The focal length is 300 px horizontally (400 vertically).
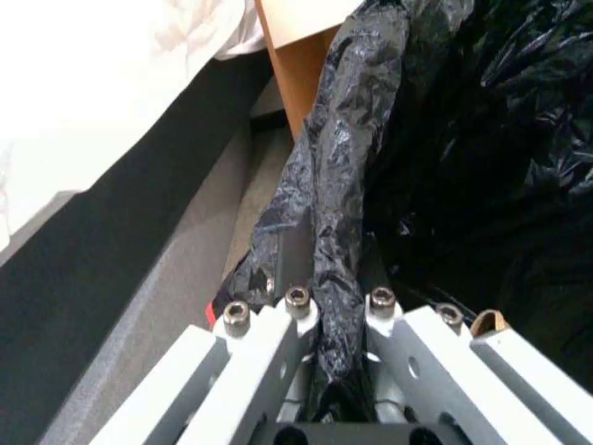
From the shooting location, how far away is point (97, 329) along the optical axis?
13.17 inches

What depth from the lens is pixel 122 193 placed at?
0.360 metres

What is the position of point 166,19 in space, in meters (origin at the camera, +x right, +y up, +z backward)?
(-0.162, 0.190, -0.366)

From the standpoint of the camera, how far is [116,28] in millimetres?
310

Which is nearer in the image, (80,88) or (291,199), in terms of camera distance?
(291,199)

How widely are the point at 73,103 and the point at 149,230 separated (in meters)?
0.158

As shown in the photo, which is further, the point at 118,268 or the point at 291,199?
the point at 118,268

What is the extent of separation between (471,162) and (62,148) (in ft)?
1.084

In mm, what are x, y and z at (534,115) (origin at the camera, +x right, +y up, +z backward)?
(142, 49, -179)

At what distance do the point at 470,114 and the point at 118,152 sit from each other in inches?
12.38

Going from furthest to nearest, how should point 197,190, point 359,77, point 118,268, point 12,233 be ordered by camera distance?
point 197,190, point 118,268, point 12,233, point 359,77

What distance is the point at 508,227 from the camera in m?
0.205

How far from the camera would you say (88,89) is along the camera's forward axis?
11.23 inches

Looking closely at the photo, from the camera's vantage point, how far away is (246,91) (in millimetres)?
664

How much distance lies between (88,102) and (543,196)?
38.0 centimetres

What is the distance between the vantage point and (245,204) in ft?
2.635

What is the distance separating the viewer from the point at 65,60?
0.268m

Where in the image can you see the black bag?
(333, 204)
